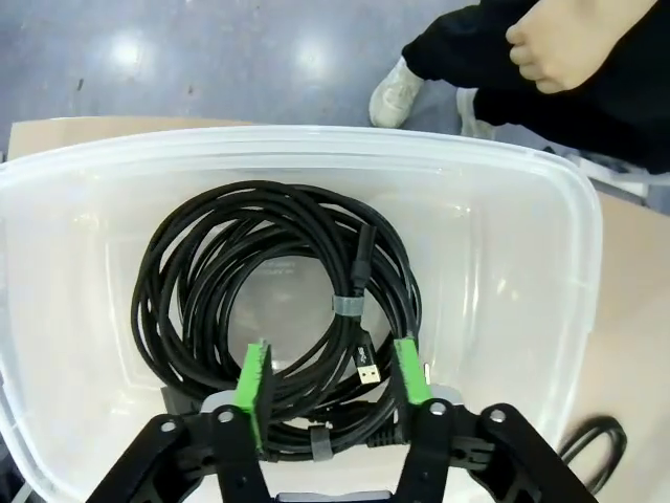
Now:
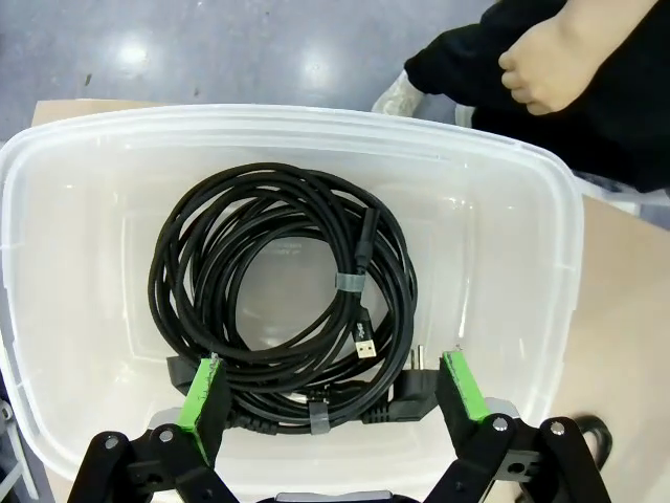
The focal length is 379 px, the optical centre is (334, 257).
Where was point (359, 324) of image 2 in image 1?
[360, 348]
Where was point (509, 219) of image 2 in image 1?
[519, 228]
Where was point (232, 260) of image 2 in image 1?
[221, 285]
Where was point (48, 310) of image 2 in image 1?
[37, 345]
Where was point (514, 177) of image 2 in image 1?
[525, 185]
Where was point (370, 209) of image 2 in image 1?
[365, 224]
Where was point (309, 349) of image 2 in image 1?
[306, 378]
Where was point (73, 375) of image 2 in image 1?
[69, 407]
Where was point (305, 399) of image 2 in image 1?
[306, 424]
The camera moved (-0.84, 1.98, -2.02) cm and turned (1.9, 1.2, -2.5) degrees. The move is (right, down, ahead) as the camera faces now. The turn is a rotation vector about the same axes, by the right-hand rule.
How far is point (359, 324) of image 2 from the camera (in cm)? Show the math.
Same point in image 1: (360, 348)
Lens distortion: small
With the camera's turn undone = (360, 348) rotated by (-1.9, -1.2, 2.5) degrees = (348, 362)
Shift in y = 362 - 324 = 38 px
Pixels from centre = 362 - 257 = 105 px
Depth = (focal length × move down - pixels from centre × move ahead) / shift = (379 × 1.98 - 105 × (-2.02)) / 38 = (750.42 - (-212.1)) / 38 = 962.52 / 38 = 25.3 cm
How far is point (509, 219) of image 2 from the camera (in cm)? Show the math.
Same point in image 1: (519, 228)
Lens distortion: too large to triangulate
Depth ≈ 23.8 cm
